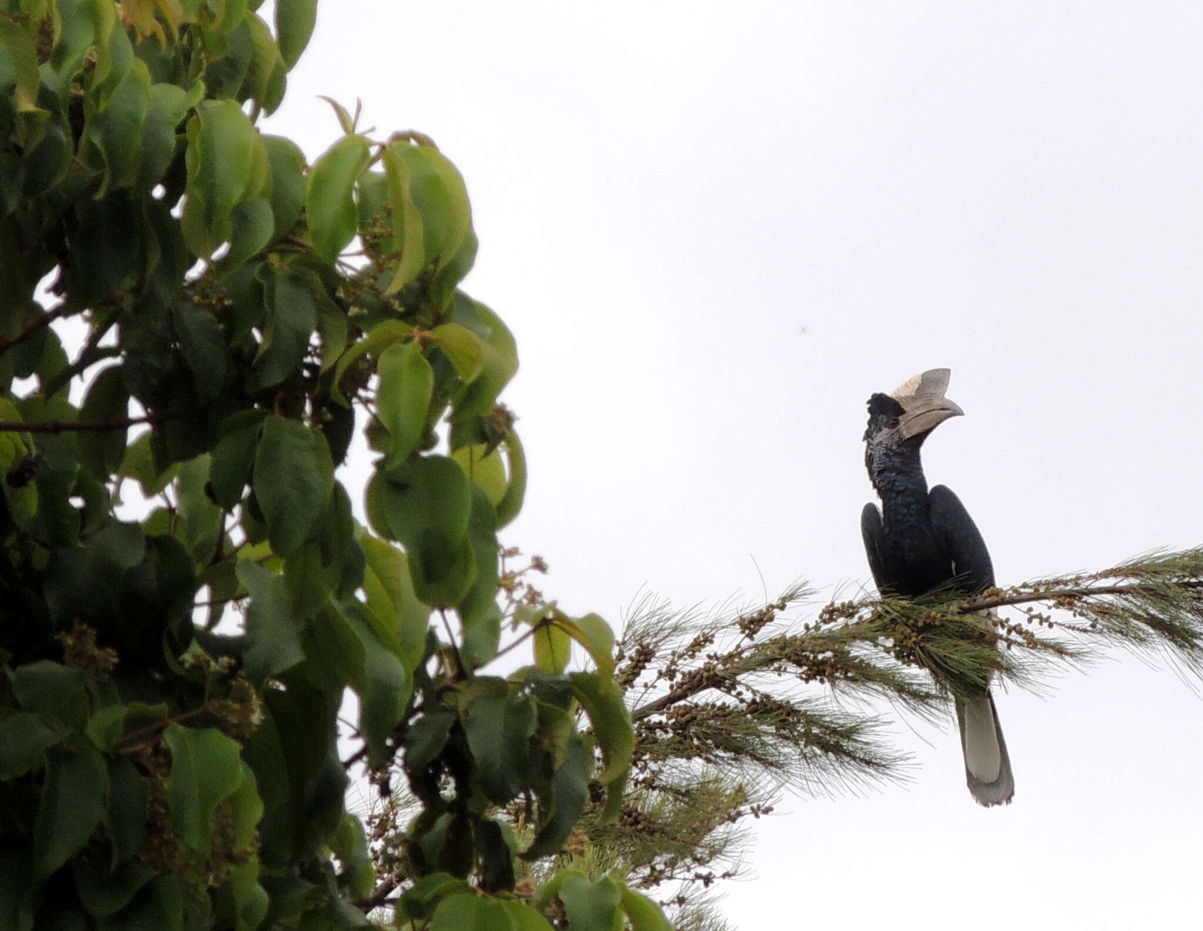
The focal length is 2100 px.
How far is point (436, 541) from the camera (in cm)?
148.6
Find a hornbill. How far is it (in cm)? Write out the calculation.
Pixel: (929, 549)
Opposite edges: (893, 394), (994, 802)
Apparent size = √((994 − 893)² + (802 − 394)²) = 420 px
True size ≈ 62.5 cm
Depth = focal length × true size ÷ apparent size = 2100 × 62.5 ÷ 420 = 312.5 cm
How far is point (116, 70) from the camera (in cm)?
149.8
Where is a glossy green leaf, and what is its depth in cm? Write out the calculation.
Pixel: (483, 588)
Opposite edges: (475, 667), (483, 492)
Apparent size = √((483 − 475)² + (667 − 492)²) = 175 px
True size ≈ 12.8 cm
Depth = focal length × true size ÷ apparent size = 2100 × 12.8 ÷ 175 = 153.6 cm
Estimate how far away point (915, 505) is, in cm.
312.4
